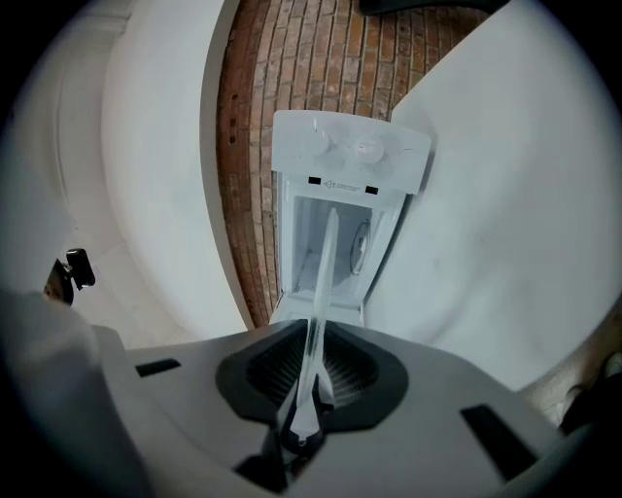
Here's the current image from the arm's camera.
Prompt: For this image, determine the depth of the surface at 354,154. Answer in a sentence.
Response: Its depth is about 0.194 metres.

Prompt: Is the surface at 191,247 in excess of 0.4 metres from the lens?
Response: yes

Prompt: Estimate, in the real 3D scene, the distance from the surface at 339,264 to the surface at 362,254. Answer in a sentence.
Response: I get 0.148 metres.

